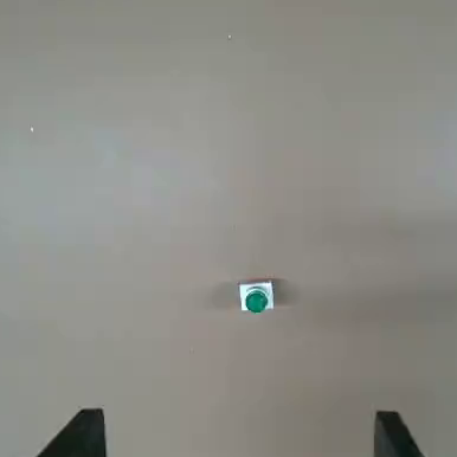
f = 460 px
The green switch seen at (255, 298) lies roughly 345 mm from the fingertips.
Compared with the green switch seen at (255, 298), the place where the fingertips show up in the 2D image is lower.
